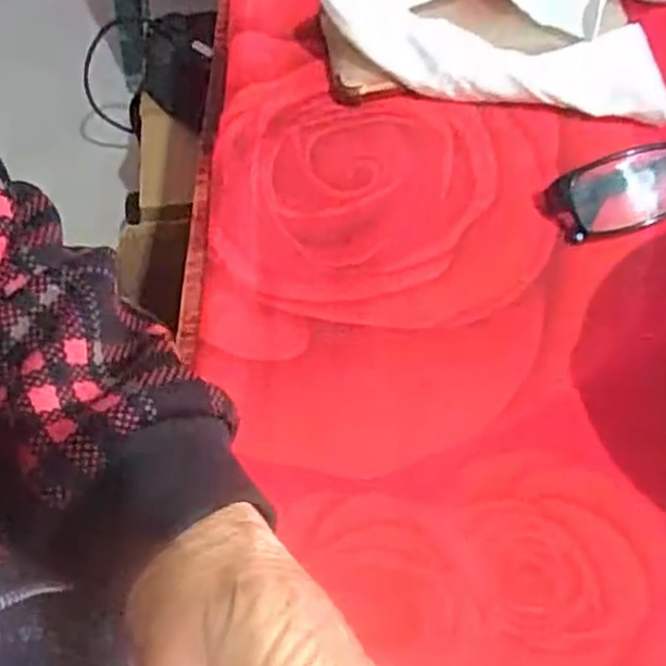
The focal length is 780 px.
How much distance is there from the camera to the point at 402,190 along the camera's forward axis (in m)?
0.407

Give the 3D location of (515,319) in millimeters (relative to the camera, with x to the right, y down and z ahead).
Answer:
(86, -4, 373)

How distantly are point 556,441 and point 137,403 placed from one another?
187mm

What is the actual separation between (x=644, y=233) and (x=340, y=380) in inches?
6.56

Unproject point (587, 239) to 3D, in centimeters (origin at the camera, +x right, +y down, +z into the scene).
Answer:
(12.4, -4.4, 39.3)

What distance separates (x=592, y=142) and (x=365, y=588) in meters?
0.262

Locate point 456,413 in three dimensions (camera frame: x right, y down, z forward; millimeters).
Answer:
(55, 37, 346)

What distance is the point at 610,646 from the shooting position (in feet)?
0.955

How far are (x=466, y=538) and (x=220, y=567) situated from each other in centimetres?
13.0

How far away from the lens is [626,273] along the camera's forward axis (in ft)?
1.258

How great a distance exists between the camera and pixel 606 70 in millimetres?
430

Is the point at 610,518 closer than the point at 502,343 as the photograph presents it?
Yes

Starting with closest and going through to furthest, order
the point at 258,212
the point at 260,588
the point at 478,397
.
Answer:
the point at 260,588 → the point at 478,397 → the point at 258,212

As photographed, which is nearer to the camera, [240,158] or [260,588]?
[260,588]

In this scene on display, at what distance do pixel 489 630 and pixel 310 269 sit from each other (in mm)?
188

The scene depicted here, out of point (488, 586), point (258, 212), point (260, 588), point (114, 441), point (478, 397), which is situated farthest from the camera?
point (258, 212)

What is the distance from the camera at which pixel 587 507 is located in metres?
0.322

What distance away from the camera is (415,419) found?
343 millimetres

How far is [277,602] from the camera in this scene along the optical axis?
207 millimetres

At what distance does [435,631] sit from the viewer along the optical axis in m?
0.297

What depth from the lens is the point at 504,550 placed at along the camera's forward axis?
314mm

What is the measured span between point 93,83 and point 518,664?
1.033 meters

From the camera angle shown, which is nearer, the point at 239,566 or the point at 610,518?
the point at 239,566
